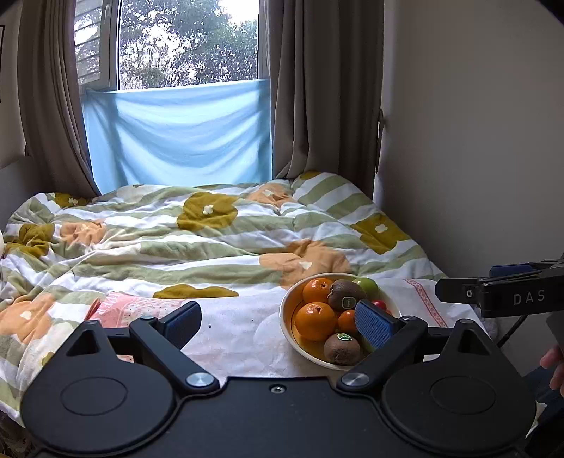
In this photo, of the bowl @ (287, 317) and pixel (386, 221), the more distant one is pixel (386, 221).
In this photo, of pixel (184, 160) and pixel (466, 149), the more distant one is pixel (184, 160).
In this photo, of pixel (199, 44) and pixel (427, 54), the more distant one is pixel (199, 44).
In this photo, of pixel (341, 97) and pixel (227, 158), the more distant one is pixel (227, 158).
